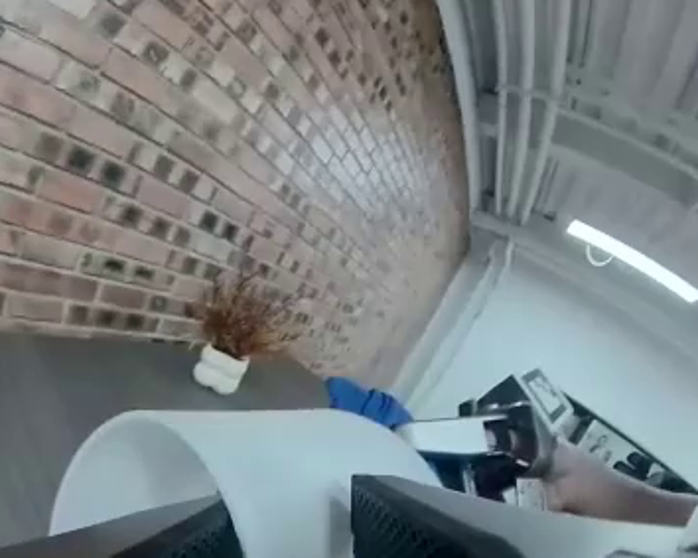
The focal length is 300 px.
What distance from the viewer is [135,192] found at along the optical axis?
20.05 inches

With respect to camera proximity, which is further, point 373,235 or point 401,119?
point 373,235

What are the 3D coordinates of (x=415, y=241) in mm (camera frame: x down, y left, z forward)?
(-243, -423, 1962)

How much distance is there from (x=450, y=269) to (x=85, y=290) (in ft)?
10.474

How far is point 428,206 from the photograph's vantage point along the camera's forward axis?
75.28 inches

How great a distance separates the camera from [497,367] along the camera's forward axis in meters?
3.111

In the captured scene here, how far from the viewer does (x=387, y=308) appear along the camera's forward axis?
6.799 ft

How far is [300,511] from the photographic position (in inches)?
3.28

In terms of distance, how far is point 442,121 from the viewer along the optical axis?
160.0cm

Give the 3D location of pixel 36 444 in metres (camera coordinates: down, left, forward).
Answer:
(0.164, 0.323, 0.175)

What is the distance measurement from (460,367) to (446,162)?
224.1 cm

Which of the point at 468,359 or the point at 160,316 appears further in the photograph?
the point at 468,359

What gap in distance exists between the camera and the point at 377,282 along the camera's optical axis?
68.36 inches

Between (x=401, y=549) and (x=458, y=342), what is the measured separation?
3446 millimetres

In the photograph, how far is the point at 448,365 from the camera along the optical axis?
323.2cm

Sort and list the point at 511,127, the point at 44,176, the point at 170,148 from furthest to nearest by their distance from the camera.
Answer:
the point at 511,127 → the point at 170,148 → the point at 44,176

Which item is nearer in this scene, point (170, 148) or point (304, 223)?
point (170, 148)

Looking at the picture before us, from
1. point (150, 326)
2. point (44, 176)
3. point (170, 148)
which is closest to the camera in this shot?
point (44, 176)

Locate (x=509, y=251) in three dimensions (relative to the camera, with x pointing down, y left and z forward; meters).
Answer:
(-0.309, -1.623, 2.980)

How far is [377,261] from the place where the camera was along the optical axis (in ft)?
5.310

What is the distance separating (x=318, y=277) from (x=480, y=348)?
2654mm

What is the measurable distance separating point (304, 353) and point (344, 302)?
32.1 cm

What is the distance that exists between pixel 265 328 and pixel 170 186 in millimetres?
384
